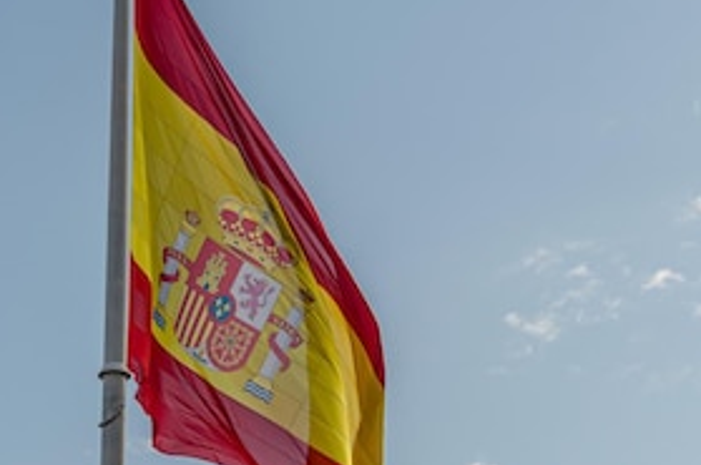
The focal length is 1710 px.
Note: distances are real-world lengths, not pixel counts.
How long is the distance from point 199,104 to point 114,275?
186 cm

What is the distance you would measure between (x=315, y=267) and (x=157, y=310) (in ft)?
4.48

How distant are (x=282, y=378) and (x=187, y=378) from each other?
26.7 inches

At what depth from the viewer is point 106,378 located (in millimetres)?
10689

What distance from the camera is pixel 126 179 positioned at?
1121 cm

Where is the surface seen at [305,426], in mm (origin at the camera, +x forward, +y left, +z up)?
(11651, 311, -1320)

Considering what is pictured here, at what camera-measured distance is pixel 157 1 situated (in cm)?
1257

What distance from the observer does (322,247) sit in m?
12.4

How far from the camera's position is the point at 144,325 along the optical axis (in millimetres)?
11557

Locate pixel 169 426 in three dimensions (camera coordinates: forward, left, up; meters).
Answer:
(11.37, 1.21, -1.29)

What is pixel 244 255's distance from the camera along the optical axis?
39.0 feet

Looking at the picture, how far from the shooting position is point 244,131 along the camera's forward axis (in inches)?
484

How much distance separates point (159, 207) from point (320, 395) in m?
1.71

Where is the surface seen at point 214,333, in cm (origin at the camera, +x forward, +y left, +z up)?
(1159, 92, -68)

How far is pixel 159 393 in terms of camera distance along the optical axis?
37.6 feet

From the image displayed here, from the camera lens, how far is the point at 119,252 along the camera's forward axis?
35.8ft

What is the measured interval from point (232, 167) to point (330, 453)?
214 cm

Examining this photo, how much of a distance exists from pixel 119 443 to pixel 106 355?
604 mm
